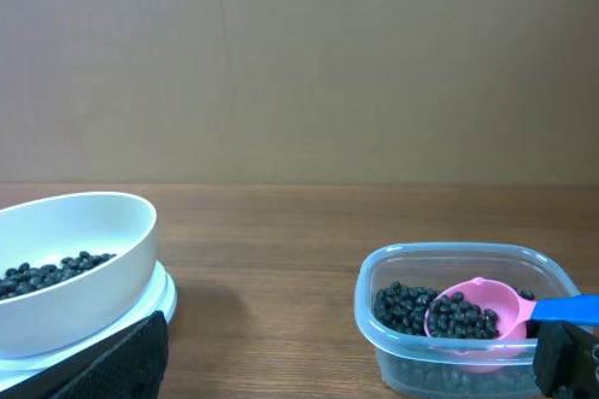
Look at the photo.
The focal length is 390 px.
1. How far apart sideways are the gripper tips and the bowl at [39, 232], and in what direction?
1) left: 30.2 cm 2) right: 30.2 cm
1
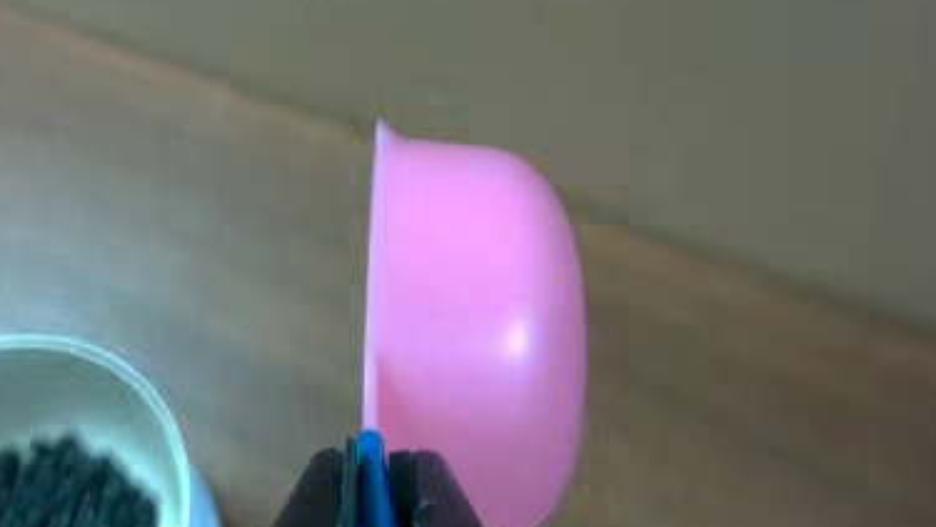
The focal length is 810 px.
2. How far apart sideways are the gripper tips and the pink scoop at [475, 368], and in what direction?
right: 1.4 cm
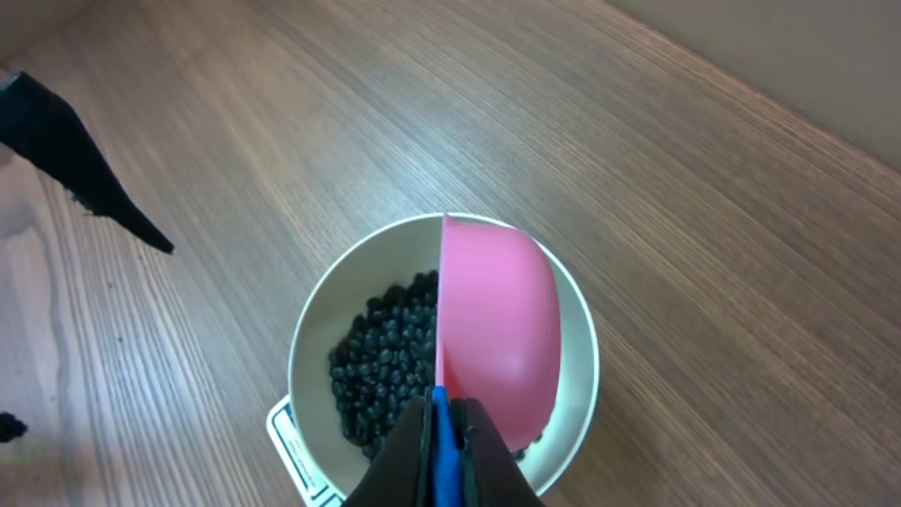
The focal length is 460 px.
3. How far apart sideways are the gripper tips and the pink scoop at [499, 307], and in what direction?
right: 1.4 cm
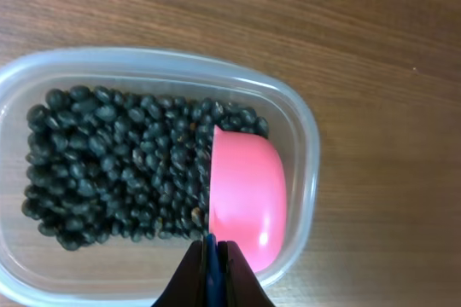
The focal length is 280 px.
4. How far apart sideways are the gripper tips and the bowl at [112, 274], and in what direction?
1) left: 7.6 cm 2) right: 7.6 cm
1
